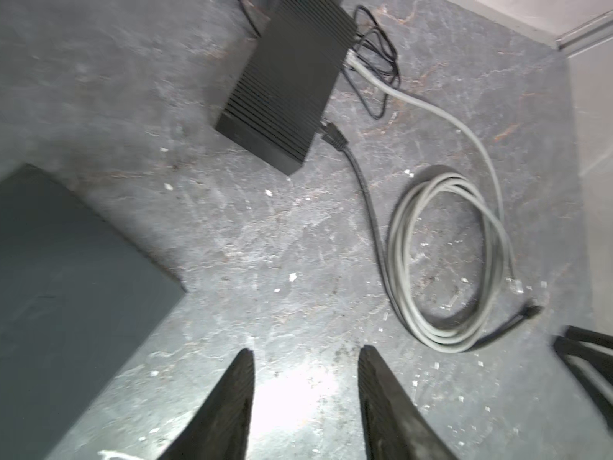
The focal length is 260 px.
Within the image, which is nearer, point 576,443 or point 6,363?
point 6,363

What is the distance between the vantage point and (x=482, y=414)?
33.6cm

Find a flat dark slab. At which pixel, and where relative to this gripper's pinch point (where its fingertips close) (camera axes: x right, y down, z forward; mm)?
(40, 299), offset (-134, -14, 35)

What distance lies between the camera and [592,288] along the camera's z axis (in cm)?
53.0

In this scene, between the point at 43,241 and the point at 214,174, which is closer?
the point at 43,241

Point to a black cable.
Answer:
(362,187)

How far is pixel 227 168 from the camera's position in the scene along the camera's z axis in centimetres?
19.6

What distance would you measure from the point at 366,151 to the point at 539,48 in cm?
44.6

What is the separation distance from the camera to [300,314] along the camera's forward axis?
0.734ft

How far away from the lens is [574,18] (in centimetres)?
45.2

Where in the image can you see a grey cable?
(437,107)

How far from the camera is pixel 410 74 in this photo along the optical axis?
0.29 metres

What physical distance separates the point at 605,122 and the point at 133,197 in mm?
790

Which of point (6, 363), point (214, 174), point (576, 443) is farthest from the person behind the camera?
point (576, 443)

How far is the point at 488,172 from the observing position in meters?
0.35

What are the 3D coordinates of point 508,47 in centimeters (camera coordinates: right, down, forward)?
(31.3, -26.6, 38.7)

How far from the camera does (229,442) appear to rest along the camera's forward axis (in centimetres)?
6.9

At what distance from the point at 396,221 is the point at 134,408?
0.25 m

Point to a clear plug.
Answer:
(515, 286)

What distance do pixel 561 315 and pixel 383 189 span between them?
0.43 m

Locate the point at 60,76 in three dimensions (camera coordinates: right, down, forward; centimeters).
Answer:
(-15.0, -8.8, 15.2)

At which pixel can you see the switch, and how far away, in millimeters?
(286, 83), 187 millimeters
